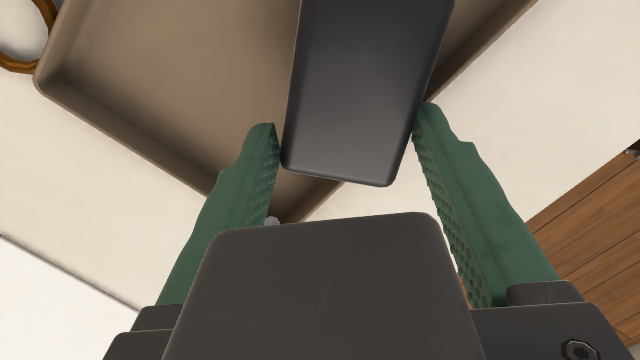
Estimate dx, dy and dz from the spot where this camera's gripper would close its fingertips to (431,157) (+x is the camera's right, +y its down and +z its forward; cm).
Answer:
(2.6, 1.4, -4.2)

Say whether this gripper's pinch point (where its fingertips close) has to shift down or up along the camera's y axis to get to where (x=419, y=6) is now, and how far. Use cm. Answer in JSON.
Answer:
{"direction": "up", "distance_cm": 3.3}

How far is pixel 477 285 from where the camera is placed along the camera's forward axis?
0.08m

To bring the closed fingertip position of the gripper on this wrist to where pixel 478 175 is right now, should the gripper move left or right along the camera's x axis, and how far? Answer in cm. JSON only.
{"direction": "right", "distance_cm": 3.5}

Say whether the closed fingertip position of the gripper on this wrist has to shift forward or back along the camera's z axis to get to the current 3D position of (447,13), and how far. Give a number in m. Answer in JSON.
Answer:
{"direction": "back", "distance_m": 0.045}

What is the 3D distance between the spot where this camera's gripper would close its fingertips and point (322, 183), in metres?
0.08

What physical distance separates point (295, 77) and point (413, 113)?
45 mm

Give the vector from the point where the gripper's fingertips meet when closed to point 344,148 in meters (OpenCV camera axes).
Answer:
(-0.001, 0.009, -0.018)

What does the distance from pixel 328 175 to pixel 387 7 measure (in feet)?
0.22

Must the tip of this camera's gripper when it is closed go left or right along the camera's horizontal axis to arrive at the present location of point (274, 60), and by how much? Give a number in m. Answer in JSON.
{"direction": "left", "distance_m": 0.034}

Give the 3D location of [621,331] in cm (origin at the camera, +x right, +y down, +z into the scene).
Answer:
(113.6, 57.1, 144.1)

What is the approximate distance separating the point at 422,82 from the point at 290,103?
0.157ft

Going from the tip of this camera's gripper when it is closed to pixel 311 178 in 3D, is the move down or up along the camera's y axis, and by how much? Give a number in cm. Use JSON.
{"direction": "down", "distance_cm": 2.1}

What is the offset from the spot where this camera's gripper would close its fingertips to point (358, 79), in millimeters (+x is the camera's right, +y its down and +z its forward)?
(3, -14, -33)

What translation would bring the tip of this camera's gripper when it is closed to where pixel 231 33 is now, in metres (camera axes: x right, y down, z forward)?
(-0.056, -0.054, 0.030)

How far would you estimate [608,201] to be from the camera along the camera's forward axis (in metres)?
1.13

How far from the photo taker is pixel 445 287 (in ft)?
0.13

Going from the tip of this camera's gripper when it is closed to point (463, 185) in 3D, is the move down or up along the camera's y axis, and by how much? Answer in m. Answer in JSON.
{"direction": "down", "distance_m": 0.023}

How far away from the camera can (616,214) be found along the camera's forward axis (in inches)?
45.33

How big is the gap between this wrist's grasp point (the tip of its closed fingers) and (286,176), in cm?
8.4
